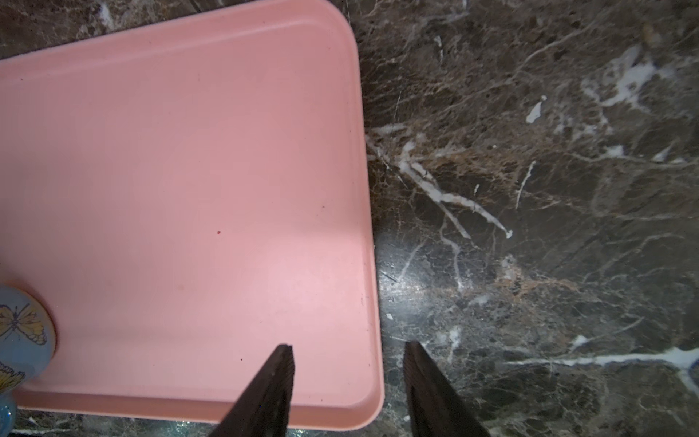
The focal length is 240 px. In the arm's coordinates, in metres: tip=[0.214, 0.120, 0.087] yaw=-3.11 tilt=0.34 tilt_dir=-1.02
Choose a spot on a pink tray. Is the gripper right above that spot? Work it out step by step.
Pink tray: at (185, 228)
Spot straight below the gripper: (365, 277)
Error right in the image ≈ -0.134 m
Error up in the image ≈ 0.026 m
Image right, in the arm's axes = (cos(yaw), sin(yaw)) = (cos(-3.11), sin(-3.11)) = (-1.000, -0.032)
Image up, in the arm's axes = (-sin(yaw), cos(yaw)) = (0.032, -1.000)
Move = error right × image right + error up × image up = -0.134 × (-1.000, -0.032) + 0.026 × (0.032, -1.000) = (0.135, -0.022) m
Target = tip + move = (0.214, 0.120) + (0.135, -0.022) = (0.349, 0.098) m
Length of the move = √(0.135² + (-0.022)²) = 0.137 m
Lined up (within 0.02 m)? 0.137 ≥ 0.02, so no
